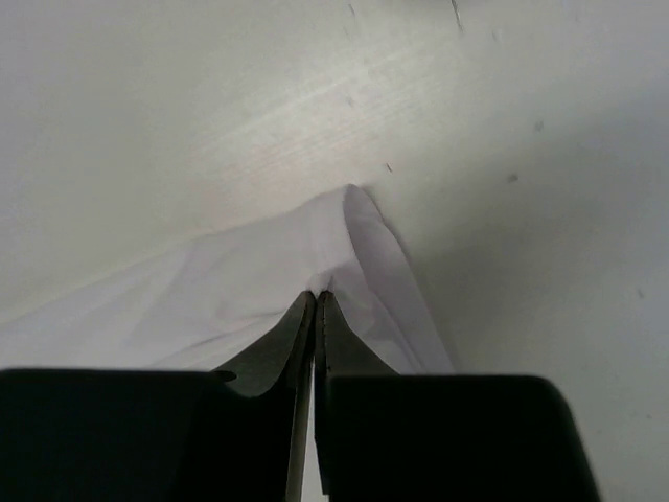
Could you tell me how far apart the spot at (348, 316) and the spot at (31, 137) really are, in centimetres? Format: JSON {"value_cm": 18.3}
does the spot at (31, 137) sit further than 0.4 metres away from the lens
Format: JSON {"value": false}
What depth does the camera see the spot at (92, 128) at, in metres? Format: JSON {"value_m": 0.197}
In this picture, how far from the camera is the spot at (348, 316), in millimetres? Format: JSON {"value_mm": 193}
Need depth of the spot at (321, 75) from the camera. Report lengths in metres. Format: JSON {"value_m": 0.172}
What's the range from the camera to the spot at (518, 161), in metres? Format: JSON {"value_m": 0.166}
